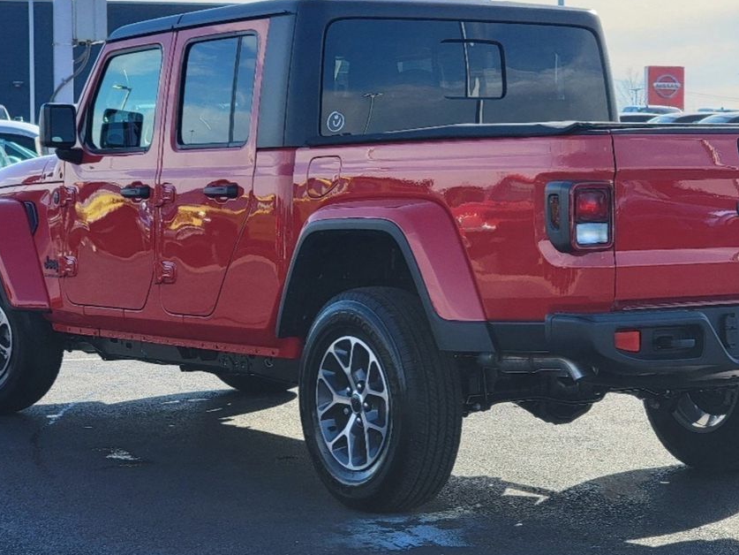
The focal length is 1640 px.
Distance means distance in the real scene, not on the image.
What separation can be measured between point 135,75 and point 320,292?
177 cm

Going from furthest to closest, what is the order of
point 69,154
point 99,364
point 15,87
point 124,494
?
1. point 15,87
2. point 99,364
3. point 69,154
4. point 124,494

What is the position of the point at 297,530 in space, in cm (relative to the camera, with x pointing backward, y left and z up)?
(-606, 26, -93)

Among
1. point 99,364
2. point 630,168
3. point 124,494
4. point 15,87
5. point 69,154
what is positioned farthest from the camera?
point 15,87

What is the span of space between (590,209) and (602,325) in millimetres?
394

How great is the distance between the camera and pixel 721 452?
7.02m

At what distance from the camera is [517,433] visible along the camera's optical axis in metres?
8.09

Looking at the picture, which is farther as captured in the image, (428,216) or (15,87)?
(15,87)

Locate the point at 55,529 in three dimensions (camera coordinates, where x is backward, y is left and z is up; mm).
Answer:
(-6100, 1151, -924)

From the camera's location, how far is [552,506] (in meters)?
6.40

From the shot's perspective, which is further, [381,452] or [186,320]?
[186,320]

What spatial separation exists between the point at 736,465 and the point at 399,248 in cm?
191

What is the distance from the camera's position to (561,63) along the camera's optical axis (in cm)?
756

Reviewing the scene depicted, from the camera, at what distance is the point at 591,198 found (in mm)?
5471

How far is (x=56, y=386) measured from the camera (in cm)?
1004

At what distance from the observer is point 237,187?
22.5 ft

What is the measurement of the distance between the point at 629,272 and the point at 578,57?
231 cm

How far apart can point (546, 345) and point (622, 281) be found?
0.34 metres

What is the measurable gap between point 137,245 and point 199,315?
1.99 ft

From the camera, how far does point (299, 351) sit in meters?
6.82

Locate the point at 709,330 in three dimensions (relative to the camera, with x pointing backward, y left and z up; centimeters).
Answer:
(-556, -116, -18)

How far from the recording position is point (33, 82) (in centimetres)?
6707

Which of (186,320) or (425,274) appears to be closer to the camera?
(425,274)
